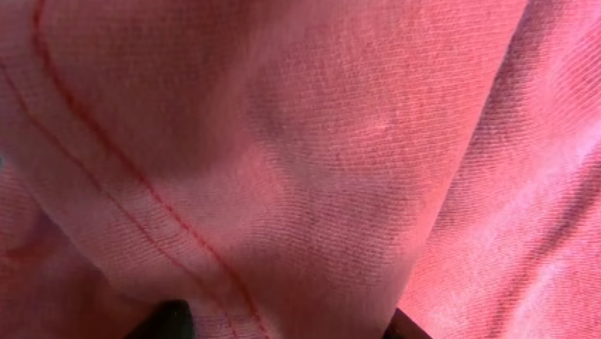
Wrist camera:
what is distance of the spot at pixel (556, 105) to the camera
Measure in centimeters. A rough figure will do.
Around 10 centimeters
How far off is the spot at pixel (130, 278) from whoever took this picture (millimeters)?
Around 87 millimeters
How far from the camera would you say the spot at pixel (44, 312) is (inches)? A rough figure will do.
Around 3 inches
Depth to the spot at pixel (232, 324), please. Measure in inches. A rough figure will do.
Around 4 inches
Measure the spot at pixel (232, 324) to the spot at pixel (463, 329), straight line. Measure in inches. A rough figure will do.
Around 2 inches
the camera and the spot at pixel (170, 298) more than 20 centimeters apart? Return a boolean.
False
